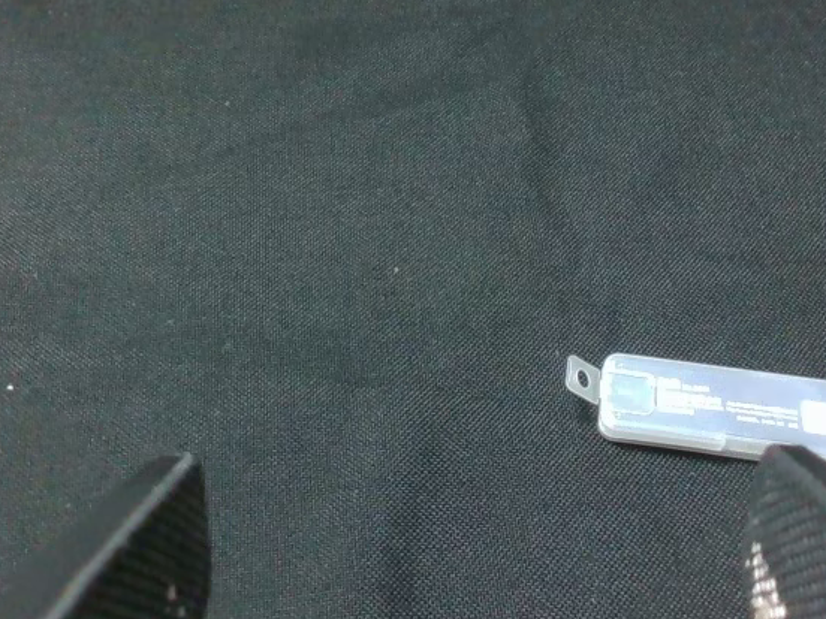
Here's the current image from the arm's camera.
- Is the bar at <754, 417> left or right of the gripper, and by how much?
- right 12.3 cm
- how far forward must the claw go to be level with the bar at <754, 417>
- 21.7 cm
